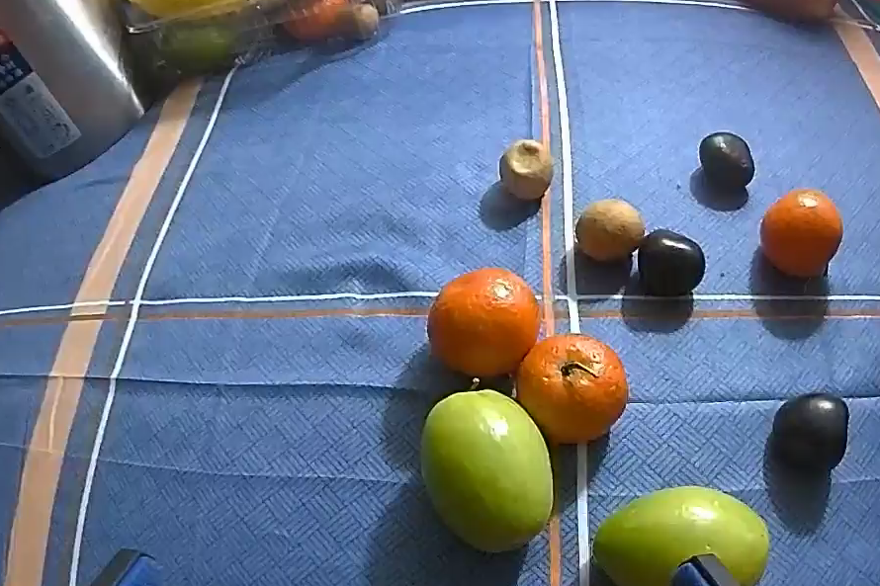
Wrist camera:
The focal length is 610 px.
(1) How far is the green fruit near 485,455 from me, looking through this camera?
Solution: 17.7cm
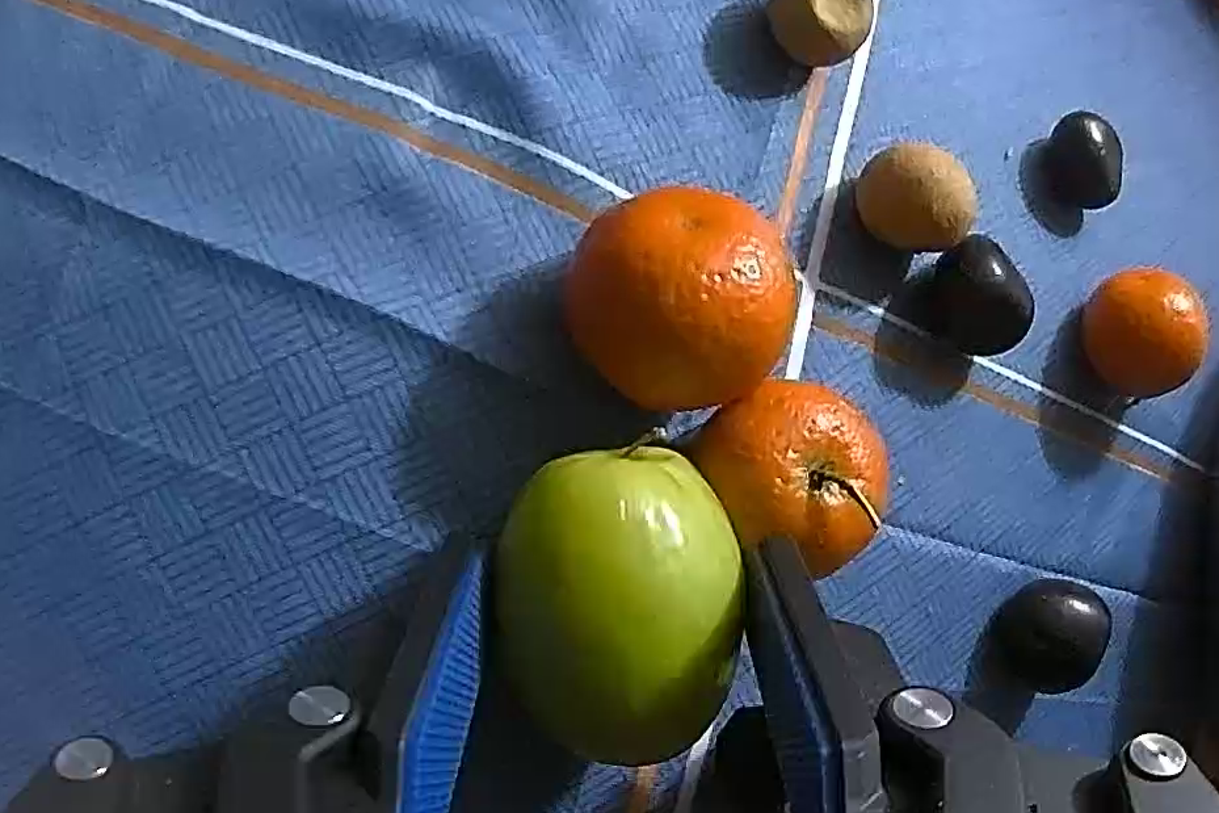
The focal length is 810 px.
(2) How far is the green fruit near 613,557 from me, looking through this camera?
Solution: 10.9cm
